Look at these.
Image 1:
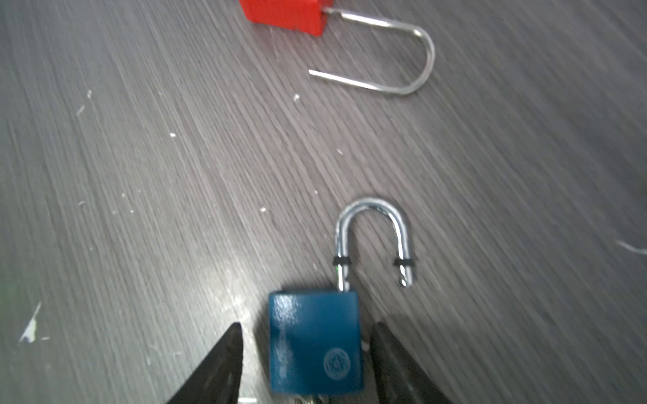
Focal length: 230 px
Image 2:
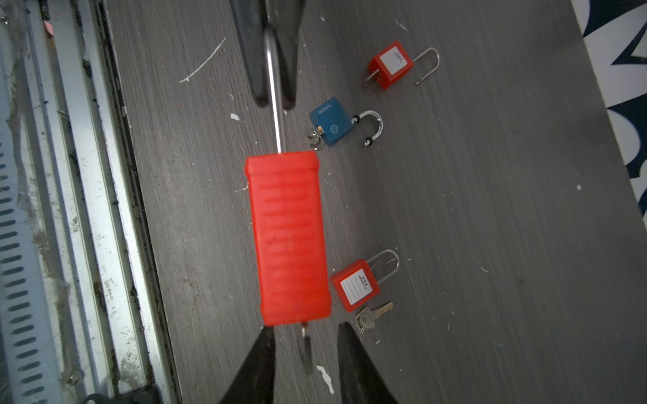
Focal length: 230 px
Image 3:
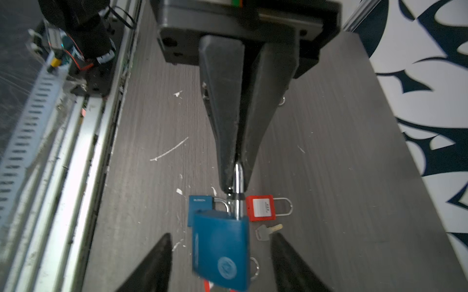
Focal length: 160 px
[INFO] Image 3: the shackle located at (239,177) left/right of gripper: right
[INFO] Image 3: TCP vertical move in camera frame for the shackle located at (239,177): up
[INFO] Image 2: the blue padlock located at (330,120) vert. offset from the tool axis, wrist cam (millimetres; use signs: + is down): -47
